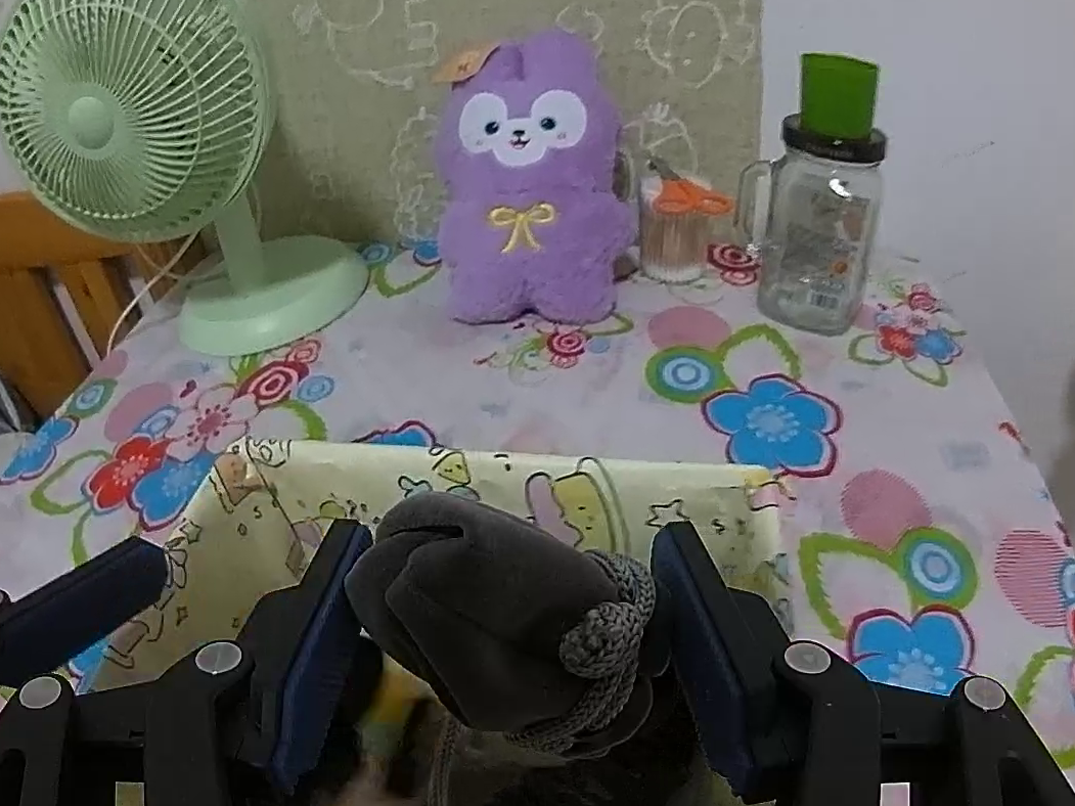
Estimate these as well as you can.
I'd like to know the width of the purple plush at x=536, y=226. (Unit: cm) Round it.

It measures about 12 cm.

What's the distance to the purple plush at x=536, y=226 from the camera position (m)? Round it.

Somewhere near 0.41 m.

